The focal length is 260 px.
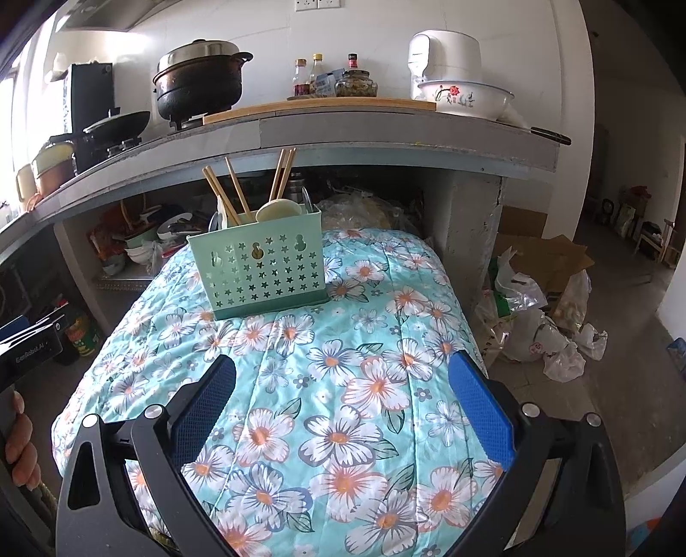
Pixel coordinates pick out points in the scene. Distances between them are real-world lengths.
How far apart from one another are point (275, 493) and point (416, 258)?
0.452 meters

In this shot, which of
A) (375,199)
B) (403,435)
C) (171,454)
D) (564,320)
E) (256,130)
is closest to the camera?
(171,454)

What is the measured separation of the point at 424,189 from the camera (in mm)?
747

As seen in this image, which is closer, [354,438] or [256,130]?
[354,438]

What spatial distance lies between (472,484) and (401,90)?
111.3 cm

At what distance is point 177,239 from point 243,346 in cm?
64.0

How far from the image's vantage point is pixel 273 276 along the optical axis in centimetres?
37.4

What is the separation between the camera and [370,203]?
0.674 m

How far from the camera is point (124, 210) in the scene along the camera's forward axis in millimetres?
913

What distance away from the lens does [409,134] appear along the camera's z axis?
0.406 metres

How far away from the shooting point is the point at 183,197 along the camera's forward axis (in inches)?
42.61

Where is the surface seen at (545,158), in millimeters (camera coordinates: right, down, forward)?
(438, -267, 388)

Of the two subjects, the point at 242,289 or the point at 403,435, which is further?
the point at 242,289

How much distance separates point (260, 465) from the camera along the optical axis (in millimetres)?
206

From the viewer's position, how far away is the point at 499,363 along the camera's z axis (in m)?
0.858

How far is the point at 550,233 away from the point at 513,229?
29.9 centimetres

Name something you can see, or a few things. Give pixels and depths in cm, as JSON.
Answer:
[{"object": "mint-green perforated utensil holder", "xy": [261, 268], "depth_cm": 36.2}, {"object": "floral cloth", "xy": [343, 364], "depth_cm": 30.5}, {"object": "floral basin", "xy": [465, 99], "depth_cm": 38.2}]

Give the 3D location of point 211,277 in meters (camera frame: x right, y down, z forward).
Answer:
(-0.183, -0.008, 0.345)
